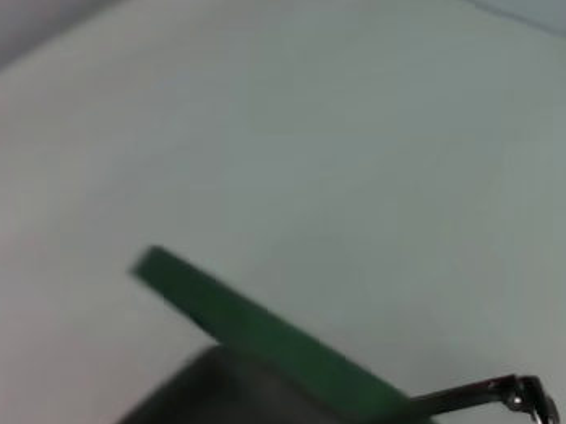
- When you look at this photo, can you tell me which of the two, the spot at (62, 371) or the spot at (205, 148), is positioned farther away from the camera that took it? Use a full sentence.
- Comparing the spot at (62, 371) with the spot at (205, 148), the object at greater depth is the spot at (205, 148).
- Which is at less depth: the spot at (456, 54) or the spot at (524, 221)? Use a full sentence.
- Depth-wise, of the spot at (456, 54) and the spot at (524, 221), the nearer is the spot at (524, 221).
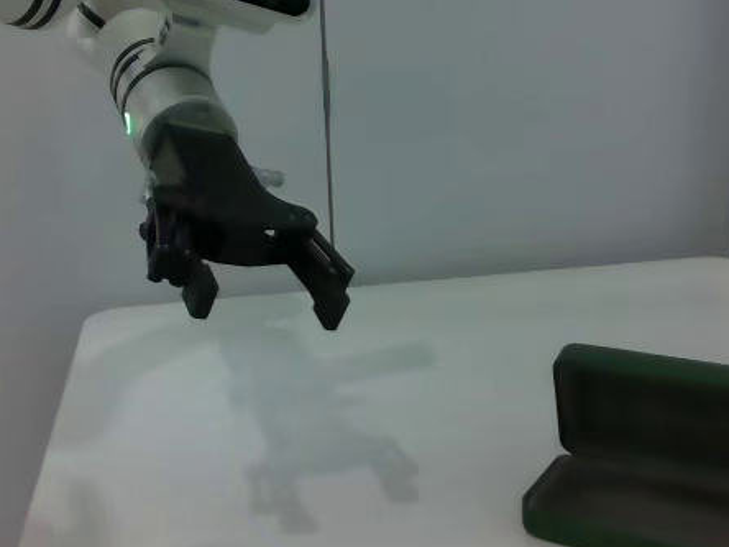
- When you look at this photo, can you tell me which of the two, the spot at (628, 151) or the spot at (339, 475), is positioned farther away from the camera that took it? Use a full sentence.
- Comparing the spot at (628, 151) with the spot at (339, 475), the object at greater depth is the spot at (628, 151).
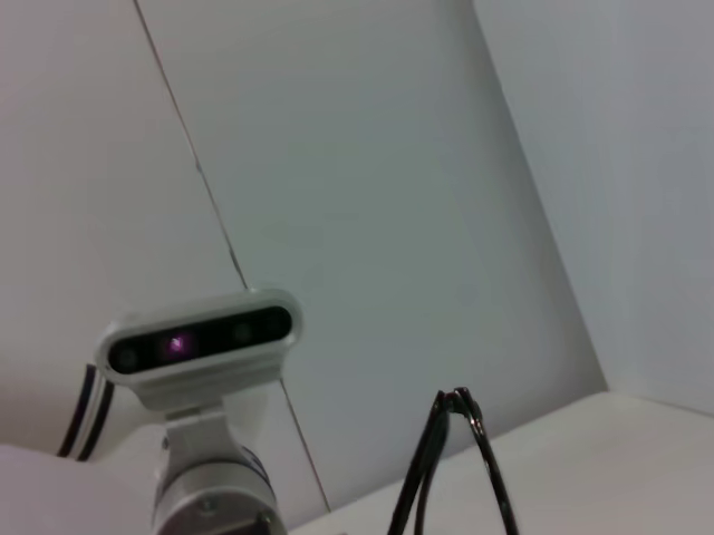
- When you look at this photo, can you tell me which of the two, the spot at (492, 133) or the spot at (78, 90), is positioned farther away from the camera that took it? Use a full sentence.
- Comparing the spot at (492, 133) with the spot at (78, 90), the object at greater depth is the spot at (492, 133).
